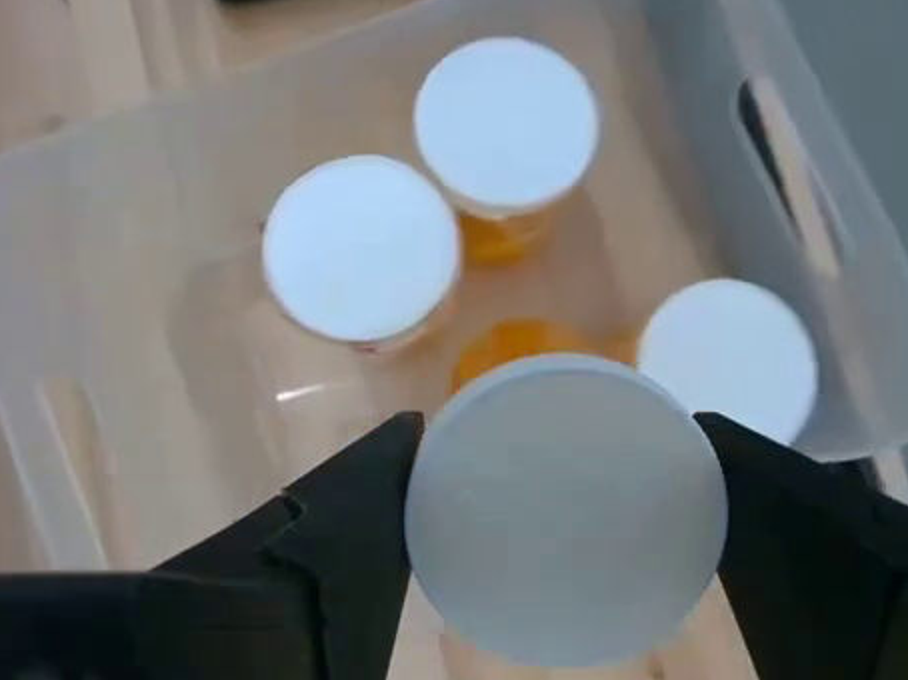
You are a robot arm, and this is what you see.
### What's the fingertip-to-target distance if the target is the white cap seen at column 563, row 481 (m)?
About 0.025 m

